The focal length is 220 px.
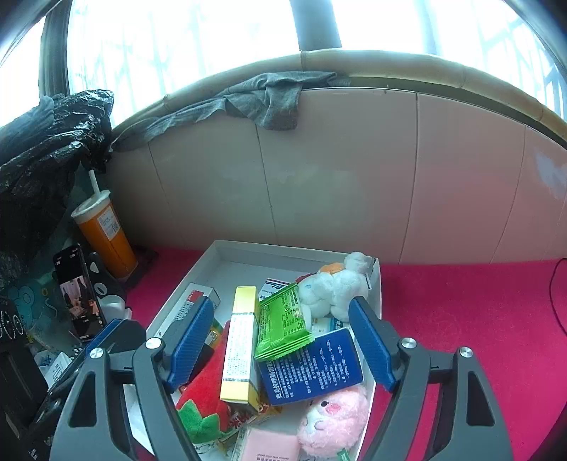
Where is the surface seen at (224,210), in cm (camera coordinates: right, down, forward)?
(-8.9, -4.8, 33.5)

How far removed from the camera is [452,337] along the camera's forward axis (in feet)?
0.625

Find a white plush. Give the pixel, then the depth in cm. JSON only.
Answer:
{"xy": [333, 287], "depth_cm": 19.8}

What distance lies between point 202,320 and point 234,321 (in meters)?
0.090

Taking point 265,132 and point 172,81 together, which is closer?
point 265,132

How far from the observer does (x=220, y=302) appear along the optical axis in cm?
29.5

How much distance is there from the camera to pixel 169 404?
4.5 centimetres

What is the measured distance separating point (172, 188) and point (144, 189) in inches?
2.96

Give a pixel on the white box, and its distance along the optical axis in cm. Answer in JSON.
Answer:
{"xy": [227, 250], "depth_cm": 34.6}

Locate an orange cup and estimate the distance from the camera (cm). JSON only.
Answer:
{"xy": [105, 234], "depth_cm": 28.3}

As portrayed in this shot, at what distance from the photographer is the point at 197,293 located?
27.2 cm

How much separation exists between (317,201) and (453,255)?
243mm

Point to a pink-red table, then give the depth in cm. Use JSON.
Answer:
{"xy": [461, 319], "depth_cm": 20.4}

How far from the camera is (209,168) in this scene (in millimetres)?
295

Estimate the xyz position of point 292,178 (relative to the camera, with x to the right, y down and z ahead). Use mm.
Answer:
(15, -81, 276)

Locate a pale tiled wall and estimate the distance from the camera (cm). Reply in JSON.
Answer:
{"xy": [337, 184], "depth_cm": 26.6}

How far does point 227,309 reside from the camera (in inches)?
11.17

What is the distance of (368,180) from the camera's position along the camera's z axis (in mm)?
251

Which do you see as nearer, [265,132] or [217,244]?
[265,132]

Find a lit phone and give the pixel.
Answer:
(80,291)

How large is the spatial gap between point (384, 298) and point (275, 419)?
205mm

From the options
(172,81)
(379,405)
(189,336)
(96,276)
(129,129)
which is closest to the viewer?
(189,336)

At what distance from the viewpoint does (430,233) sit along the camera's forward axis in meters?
0.266
